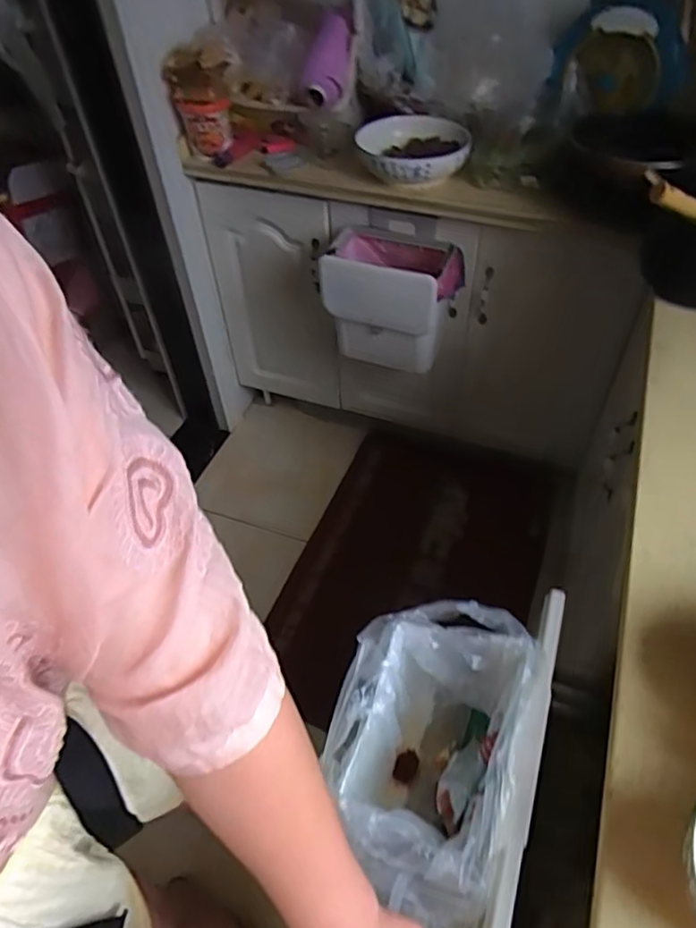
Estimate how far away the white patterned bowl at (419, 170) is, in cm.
118.3
